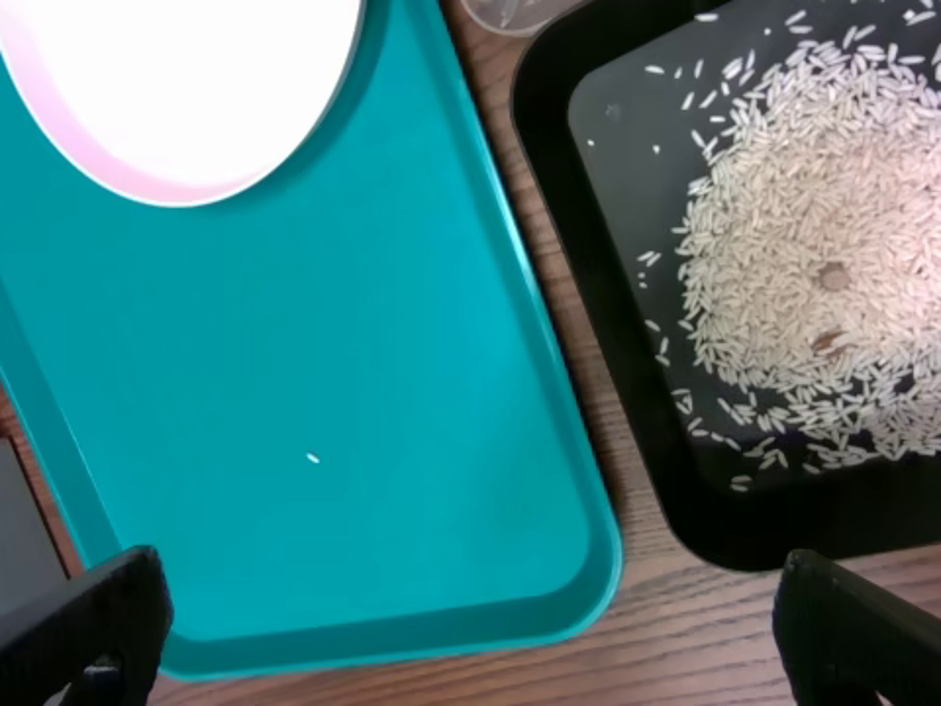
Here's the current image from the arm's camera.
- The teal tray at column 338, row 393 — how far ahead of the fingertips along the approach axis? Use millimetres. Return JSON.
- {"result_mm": 185}
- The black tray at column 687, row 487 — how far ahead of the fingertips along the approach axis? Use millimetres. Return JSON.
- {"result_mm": 127}
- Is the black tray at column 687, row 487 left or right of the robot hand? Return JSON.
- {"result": "right"}
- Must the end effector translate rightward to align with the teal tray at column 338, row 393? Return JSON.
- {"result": false}
